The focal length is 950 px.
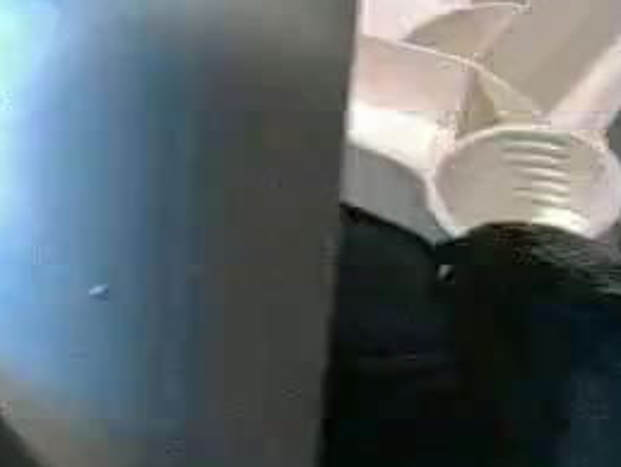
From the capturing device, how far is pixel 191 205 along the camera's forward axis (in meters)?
0.071

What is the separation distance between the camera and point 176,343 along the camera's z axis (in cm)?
7.4

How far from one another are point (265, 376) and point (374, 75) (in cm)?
29.0

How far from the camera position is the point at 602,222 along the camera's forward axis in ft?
0.945

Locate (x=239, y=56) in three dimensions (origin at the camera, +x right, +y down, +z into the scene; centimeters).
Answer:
(-0.5, -1.3, 6.9)

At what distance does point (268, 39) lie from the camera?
0.070 meters

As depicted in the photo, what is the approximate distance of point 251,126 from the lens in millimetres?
72

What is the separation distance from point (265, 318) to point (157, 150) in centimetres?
1.7

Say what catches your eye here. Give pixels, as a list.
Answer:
- threaded corner socket [530, 179]

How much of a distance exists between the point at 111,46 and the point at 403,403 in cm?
25.2

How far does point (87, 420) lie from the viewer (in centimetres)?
7.5

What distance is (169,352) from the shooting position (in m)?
0.075

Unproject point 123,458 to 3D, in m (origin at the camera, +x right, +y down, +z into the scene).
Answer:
(-0.015, 0.018, 0.076)

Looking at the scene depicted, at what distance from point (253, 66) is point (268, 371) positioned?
0.026 m

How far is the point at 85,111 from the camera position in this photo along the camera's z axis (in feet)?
0.225
